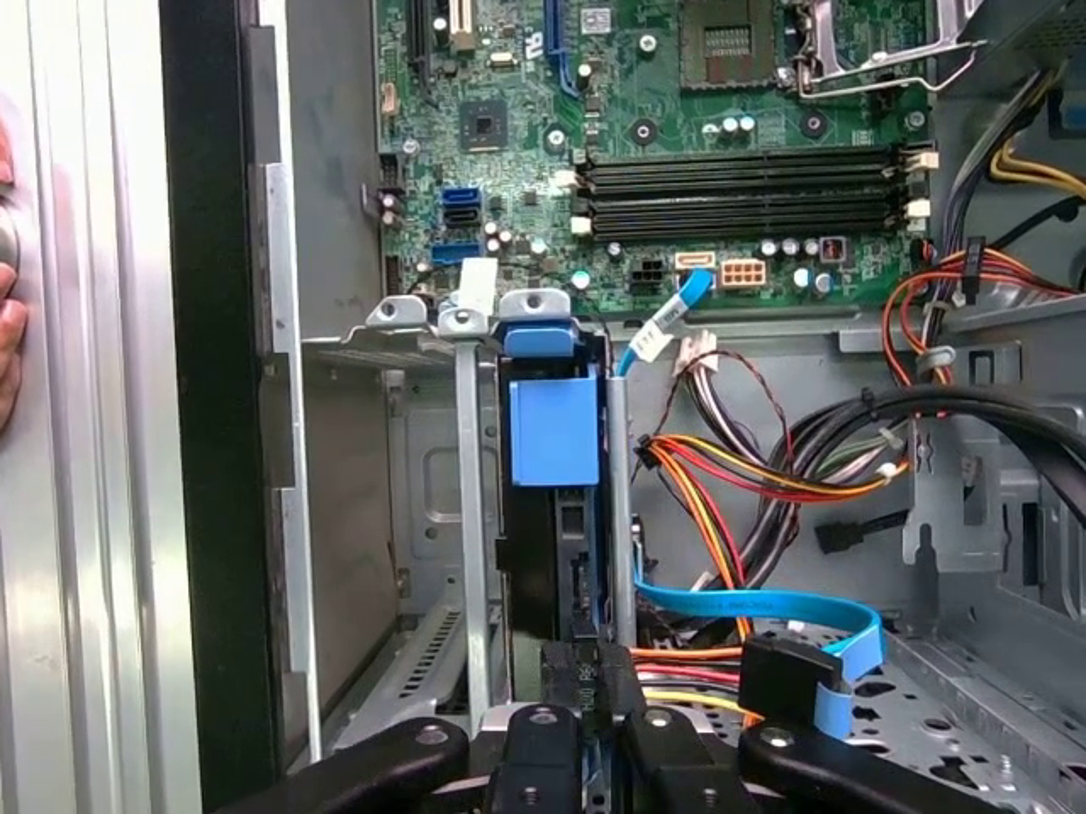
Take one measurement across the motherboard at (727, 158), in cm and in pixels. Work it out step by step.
True size ≈ 22.9 cm
Endpoints: (380, 158), (915, 158)
Apparent size = 915 - 380 = 535 px
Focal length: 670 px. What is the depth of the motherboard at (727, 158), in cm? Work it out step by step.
Distance from the camera = focal length × true size / apparent size = 670 × 22.9 / 535 = 28.7 cm
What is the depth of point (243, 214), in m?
0.151
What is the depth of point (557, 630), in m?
0.170
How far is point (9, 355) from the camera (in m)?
0.324
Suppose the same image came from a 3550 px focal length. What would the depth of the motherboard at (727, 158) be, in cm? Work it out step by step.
Distance from the camera = focal length × true size / apparent size = 3550 × 22.9 / 535 = 152.0 cm
